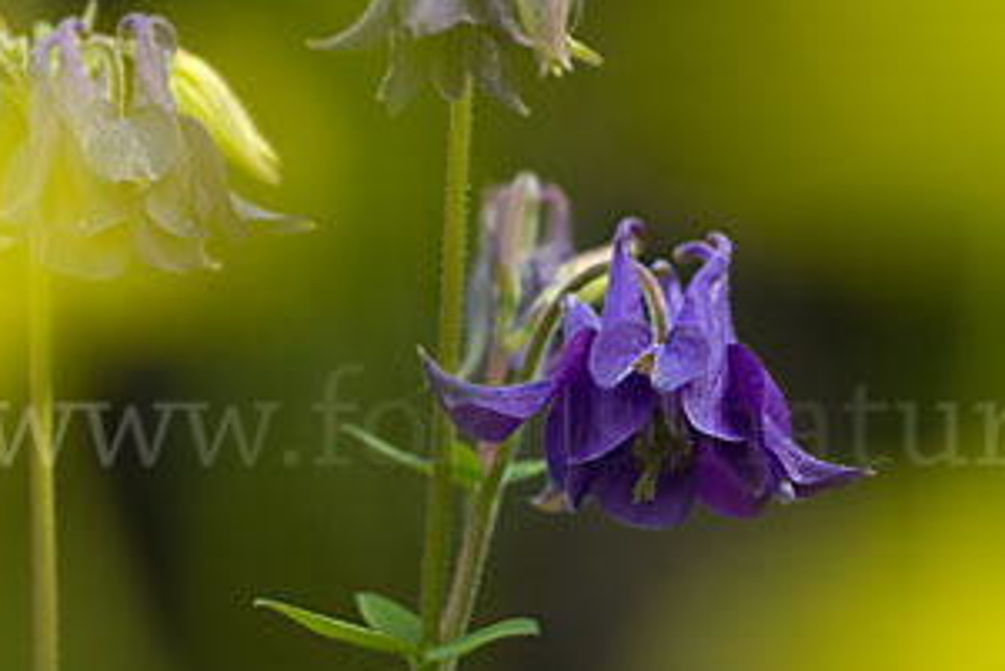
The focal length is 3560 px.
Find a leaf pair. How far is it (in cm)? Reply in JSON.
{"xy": [398, 629], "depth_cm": 40.4}
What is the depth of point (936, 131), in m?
0.45
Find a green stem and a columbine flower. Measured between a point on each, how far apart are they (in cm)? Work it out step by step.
Green stem: at (439, 465), depth: about 39.6 cm
Columbine flower: at (652, 402), depth: about 38.1 cm
Gap across the image: about 2.5 cm
Depth gap = 39.6 - 38.1 = 1.5 cm
Total distance = sqrt(gap across the image^2 + depth gap^2) = sqrt(2.5^2 + 1.5^2) = 2.9 cm
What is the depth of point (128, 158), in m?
0.41
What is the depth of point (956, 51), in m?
0.44
